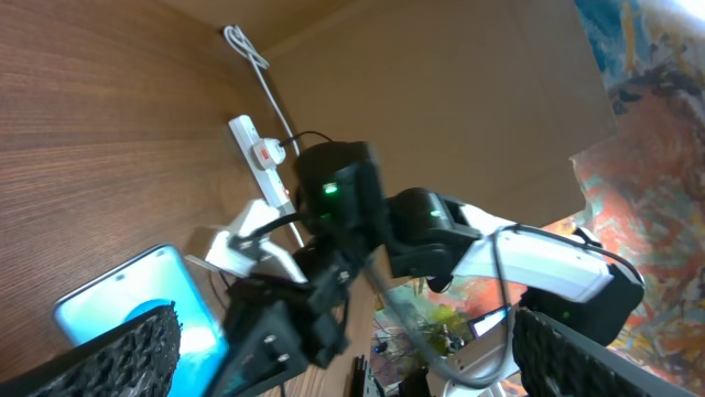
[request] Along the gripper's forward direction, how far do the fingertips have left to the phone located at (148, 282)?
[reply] approx. 58 millimetres
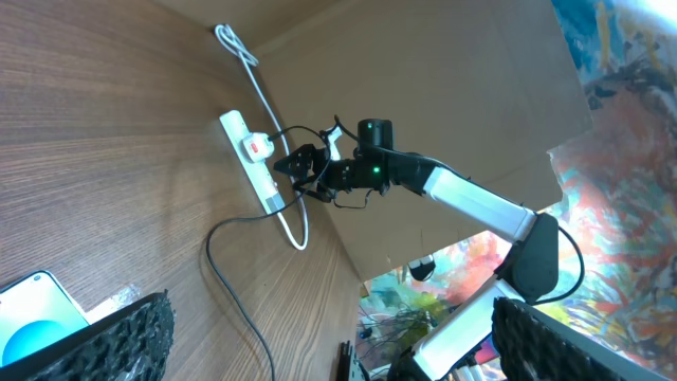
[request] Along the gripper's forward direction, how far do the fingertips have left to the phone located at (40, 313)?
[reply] approx. 94 millimetres
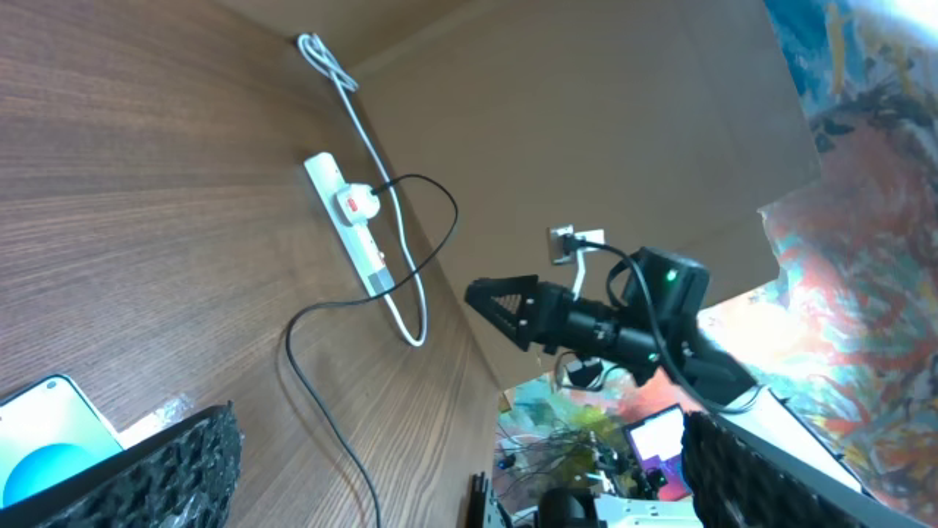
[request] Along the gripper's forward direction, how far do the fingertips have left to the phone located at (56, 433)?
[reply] approx. 94 millimetres
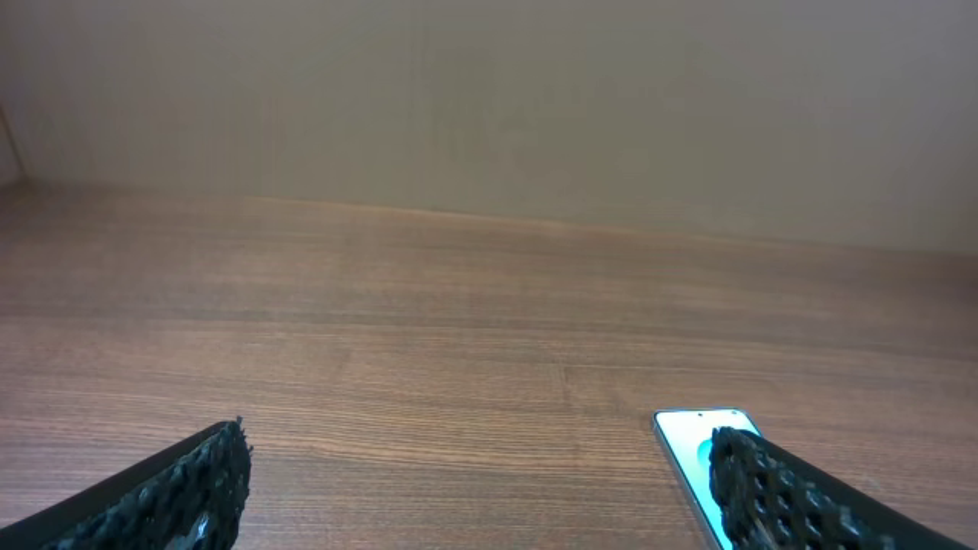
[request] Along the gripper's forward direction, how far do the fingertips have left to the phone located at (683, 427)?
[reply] approx. 179 millimetres
